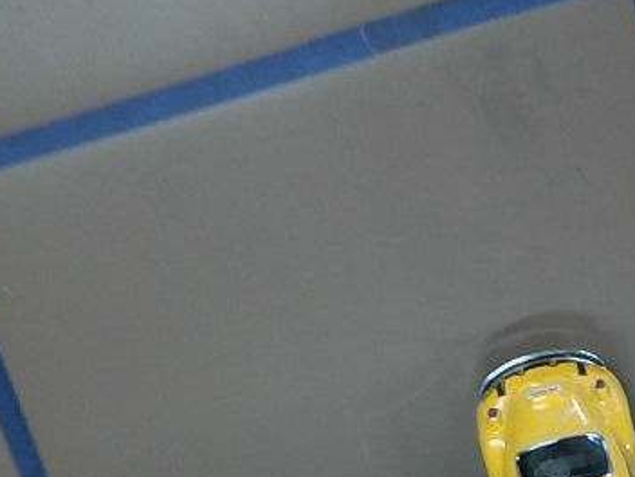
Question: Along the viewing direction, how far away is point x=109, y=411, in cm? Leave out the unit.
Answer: 29.6

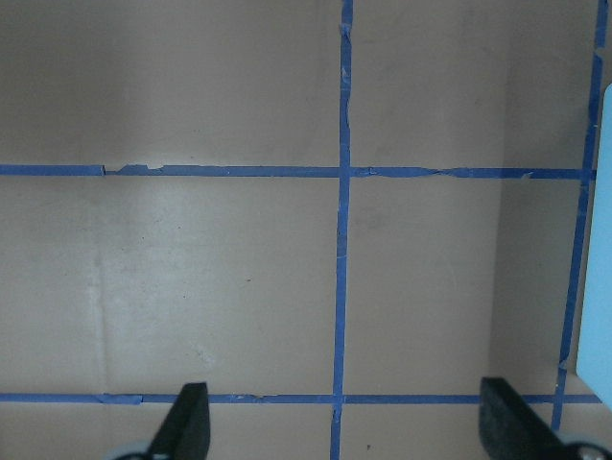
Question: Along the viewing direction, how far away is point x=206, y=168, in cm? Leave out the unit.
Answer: 43.2

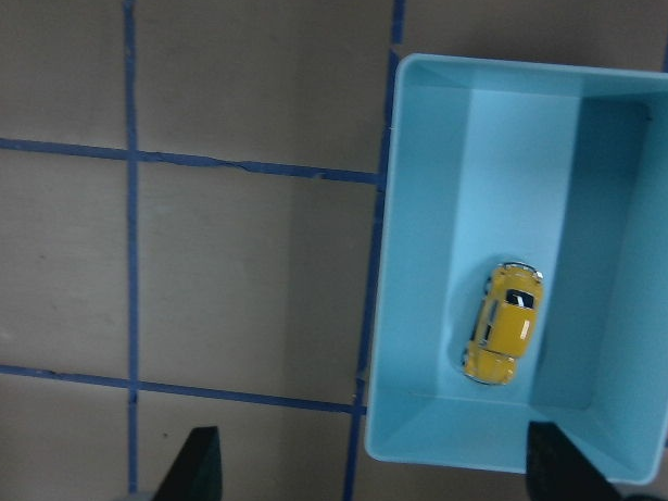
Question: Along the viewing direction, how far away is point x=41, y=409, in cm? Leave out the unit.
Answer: 55.0

